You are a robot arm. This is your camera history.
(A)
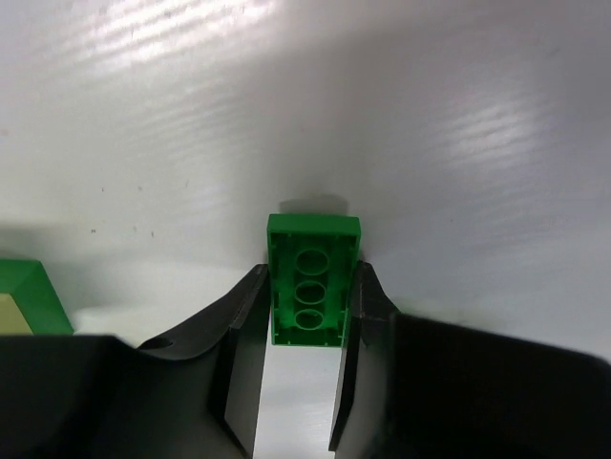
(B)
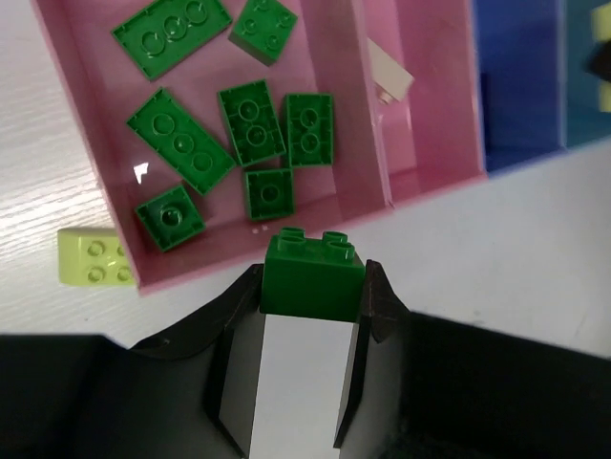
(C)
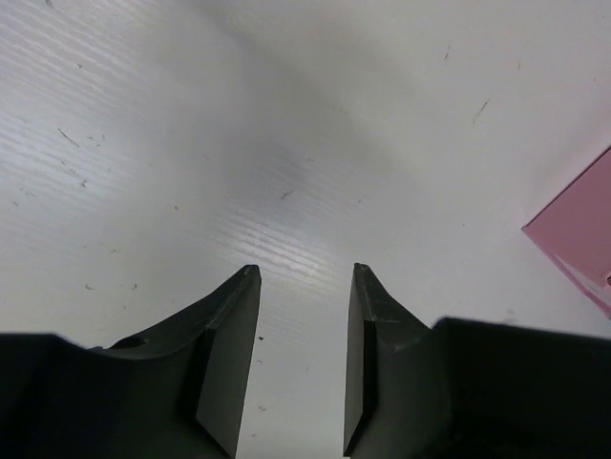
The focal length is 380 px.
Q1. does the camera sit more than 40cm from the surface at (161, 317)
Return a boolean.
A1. False

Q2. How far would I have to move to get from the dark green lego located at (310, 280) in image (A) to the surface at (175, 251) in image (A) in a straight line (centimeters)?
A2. Approximately 5.7cm.

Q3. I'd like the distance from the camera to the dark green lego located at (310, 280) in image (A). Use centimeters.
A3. Approximately 14.0cm.

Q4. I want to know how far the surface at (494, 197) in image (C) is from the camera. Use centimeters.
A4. Approximately 27.6cm.

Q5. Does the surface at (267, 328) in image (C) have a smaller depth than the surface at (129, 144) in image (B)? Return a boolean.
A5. False

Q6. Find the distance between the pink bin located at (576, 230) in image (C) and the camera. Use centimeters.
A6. Approximately 26.9cm.

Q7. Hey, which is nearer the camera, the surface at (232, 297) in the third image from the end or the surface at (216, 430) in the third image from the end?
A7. The surface at (216, 430) in the third image from the end.

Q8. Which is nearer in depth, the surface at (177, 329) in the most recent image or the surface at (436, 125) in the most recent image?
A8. The surface at (177, 329) in the most recent image.

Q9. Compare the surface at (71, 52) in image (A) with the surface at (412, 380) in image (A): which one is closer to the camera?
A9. The surface at (412, 380) in image (A).

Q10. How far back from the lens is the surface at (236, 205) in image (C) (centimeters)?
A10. Approximately 22.3cm.

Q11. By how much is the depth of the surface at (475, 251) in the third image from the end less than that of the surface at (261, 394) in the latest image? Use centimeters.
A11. 17.7cm.

